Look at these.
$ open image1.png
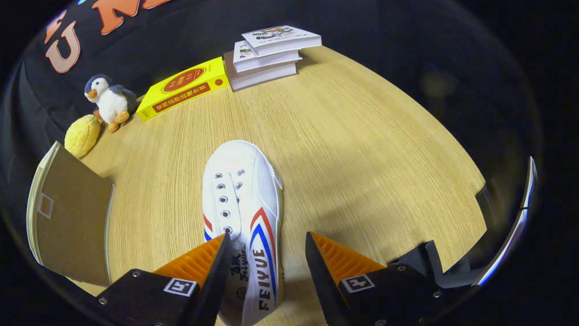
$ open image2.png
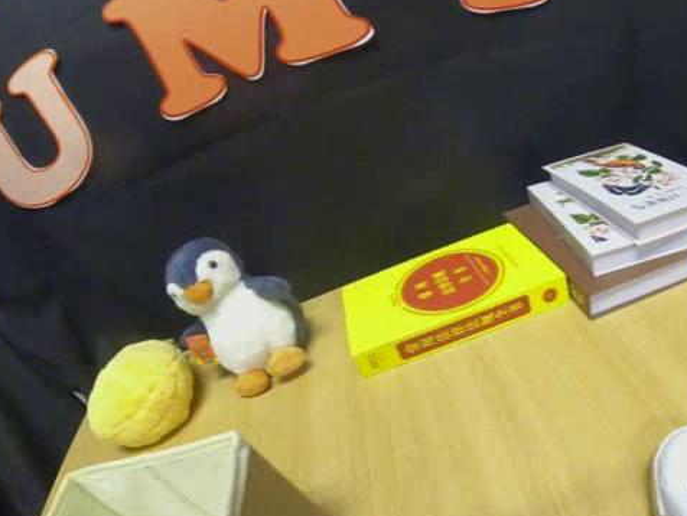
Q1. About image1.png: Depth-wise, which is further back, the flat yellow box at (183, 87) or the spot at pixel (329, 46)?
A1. spot at pixel (329, 46)

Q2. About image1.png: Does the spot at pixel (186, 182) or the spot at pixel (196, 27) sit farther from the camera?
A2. spot at pixel (196, 27)

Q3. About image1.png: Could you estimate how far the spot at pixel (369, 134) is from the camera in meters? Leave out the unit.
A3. 0.256

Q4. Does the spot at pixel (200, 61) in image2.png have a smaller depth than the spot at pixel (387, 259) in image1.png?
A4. no

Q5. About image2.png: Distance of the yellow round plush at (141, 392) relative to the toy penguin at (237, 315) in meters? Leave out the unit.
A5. 0.169

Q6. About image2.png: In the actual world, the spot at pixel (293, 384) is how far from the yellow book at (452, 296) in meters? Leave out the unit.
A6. 0.227

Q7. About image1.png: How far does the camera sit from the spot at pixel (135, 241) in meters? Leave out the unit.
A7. 0.179

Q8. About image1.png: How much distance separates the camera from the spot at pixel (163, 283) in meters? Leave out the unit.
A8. 0.056

